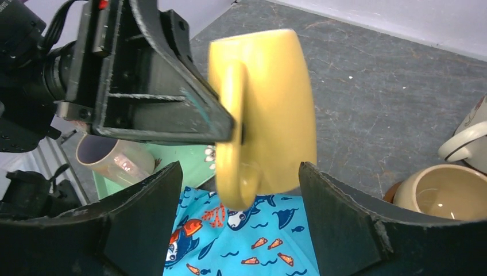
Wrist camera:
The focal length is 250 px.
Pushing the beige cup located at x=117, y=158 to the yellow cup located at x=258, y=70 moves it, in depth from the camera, closer
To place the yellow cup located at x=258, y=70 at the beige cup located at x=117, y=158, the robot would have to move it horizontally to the left in the image.
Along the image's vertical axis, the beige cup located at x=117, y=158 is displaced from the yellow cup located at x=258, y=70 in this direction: down.
